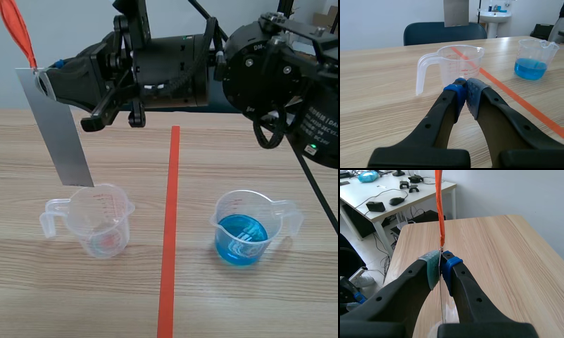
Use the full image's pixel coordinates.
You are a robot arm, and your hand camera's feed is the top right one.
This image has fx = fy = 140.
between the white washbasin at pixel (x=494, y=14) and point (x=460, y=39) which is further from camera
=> the white washbasin at pixel (x=494, y=14)
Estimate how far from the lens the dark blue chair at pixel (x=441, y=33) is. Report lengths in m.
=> 0.690 meters
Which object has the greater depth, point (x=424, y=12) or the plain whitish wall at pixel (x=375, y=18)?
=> point (x=424, y=12)
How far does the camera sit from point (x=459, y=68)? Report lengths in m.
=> 0.244 meters
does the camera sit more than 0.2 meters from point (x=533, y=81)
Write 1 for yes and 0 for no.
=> 1
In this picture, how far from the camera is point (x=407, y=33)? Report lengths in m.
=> 0.638 meters
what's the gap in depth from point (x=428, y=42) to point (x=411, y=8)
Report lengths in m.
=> 0.295 meters
